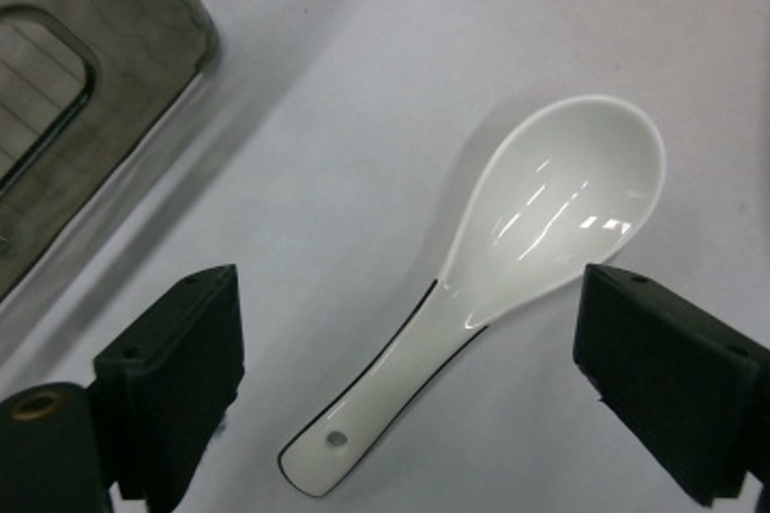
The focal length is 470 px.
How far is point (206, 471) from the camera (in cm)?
13.2
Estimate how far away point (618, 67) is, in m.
0.143
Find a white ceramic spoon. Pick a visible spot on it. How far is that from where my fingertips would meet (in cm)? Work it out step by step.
Where the fingertips would meet: pixel (412, 288), depth ≈ 11.4 cm
White ceramic spoon: pixel (550, 202), depth ≈ 13.0 cm
Forward = object depth − fingertip depth = 13.0 − 11.4 = 1.6 cm
Right of the fingertips ≈ 4.0 cm
Down from the fingertips ≈ -2.3 cm
Total distance = √(forward² + right² + down²) = √(1.6² + 4.0² + (-2.3)²) = 4.9 cm
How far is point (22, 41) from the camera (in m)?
0.142
